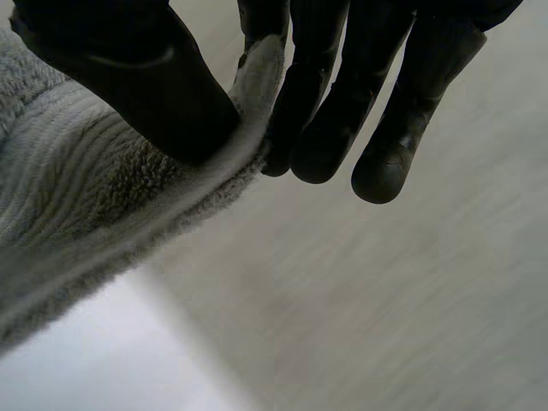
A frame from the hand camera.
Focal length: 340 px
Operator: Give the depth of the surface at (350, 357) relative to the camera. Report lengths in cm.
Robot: ~53.9 cm
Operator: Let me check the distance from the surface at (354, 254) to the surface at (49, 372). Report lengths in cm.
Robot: ~43.4 cm
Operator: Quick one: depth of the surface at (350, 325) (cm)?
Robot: ~54.0 cm
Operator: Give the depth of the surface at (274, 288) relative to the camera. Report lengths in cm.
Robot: ~56.3 cm
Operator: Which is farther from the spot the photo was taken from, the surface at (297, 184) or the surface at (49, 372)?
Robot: The surface at (297, 184)
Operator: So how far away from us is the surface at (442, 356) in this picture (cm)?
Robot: ~51.5 cm
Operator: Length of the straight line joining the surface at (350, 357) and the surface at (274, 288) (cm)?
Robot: ~16.3 cm
